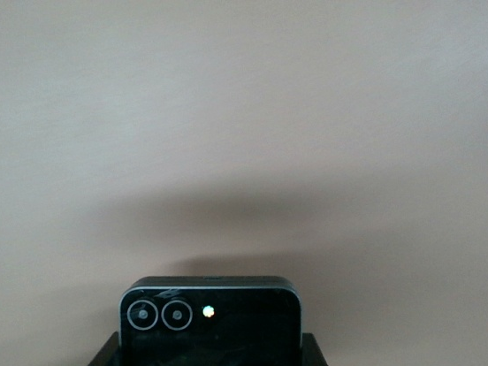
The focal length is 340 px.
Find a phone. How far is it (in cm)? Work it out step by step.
Position in the image: (210, 344)
Edges: (121, 350), (301, 350)
Apparent size = 301 − 121 = 180 px
Real size ≈ 7.2 cm
Depth = focal length × real size ÷ apparent size = 340 × 7.2 ÷ 180 = 13.6 cm
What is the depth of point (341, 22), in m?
0.197
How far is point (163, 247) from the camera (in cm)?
20.5
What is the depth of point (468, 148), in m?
0.224
